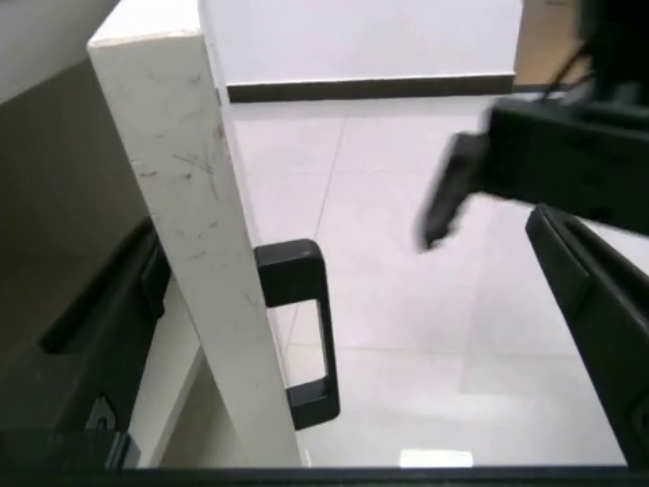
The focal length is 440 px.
- Give an estimate of the distance between point (628, 344) and point (60, 23). (in centimeters)
= 32.3
- Let me know whether point (565, 273) is farther from the camera than 8 centimetres. True or false?
= True.
- Need to know if point (52, 38) is further from the camera than point (628, 344). True or false?
= True.
- Judge whether point (550, 259) lies more than 20 centimetres away from the camera. True or false?
= False.
- Say the depth of point (573, 287). (in centimeters)
= 9.9
- What's the range from the camera to point (587, 313)? (in centimeters)
= 9.6
